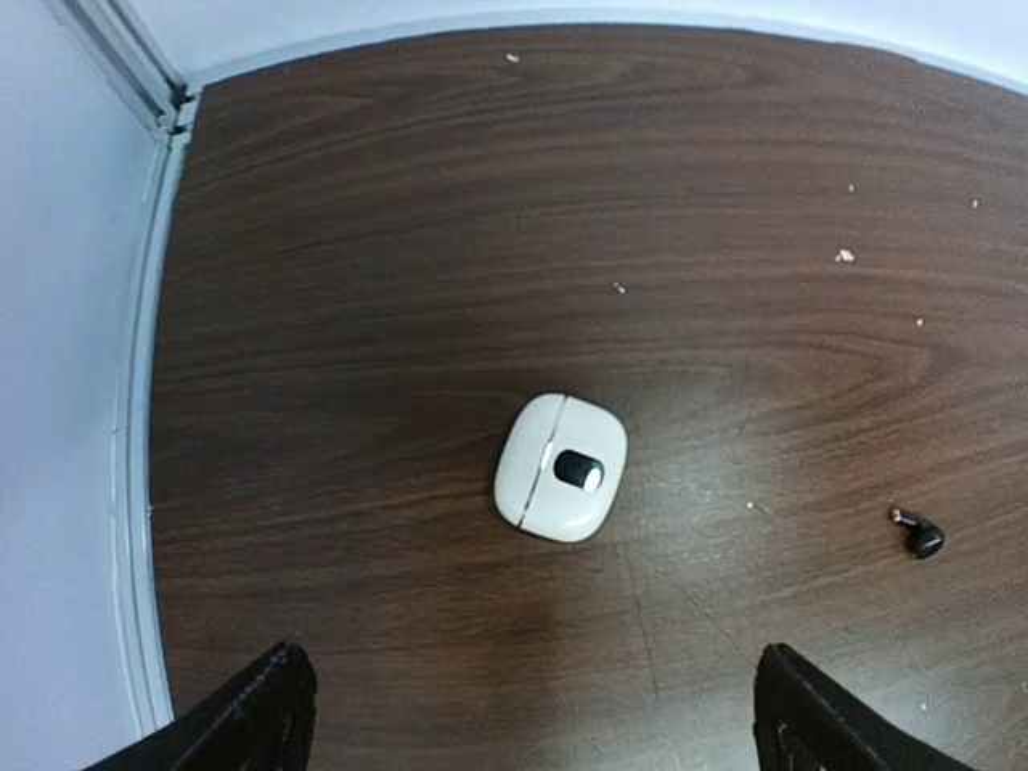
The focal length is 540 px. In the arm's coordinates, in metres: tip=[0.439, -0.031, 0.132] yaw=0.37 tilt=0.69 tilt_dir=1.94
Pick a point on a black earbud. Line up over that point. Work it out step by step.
Black earbud: at (926, 538)
Where the gripper would land: (532, 612)
Error right in the picture ~ 0.186 m
Error up in the picture ~ 0.019 m
Picture right, in the arm's axes = (cos(yaw), sin(yaw)) = (cos(0.37), sin(0.37)) = (0.932, 0.362)
Picture up, in the arm's axes = (-sin(yaw), cos(yaw)) = (-0.362, 0.932)
Move = error right * picture right + error up * picture up = 0.186 * (0.932, 0.362) + 0.019 * (-0.362, 0.932) = (0.166, 0.085) m
Target = tip + move = (0.439, -0.031) + (0.166, 0.085) = (0.605, 0.054) m
Distance to move = sqrt(0.166**2 + 0.085**2) = 0.186 m
Lined up before moving (within 0.02 m)? 0.186 >= 0.02, so no
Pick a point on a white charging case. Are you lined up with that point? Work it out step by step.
White charging case: at (562, 461)
Where the gripper would land: (532, 612)
Error right in the picture ~ 0.010 m
Error up in the picture ~ 0.057 m
Picture right, in the arm's axes = (cos(yaw), sin(yaw)) = (cos(0.37), sin(0.37)) = (0.932, 0.362)
Picture up, in the arm's axes = (-sin(yaw), cos(yaw)) = (-0.362, 0.932)
Move = error right * picture right + error up * picture up = 0.010 * (0.932, 0.362) + 0.057 * (-0.362, 0.932) = (-0.011, 0.057) m
Target = tip + move = (0.439, -0.031) + (-0.011, 0.057) = (0.428, 0.026) m
Distance to move = sqrt((-0.011)**2 + 0.057**2) = 0.058 m
Lined up (within 0.02 m)? 0.058 >= 0.02, so no
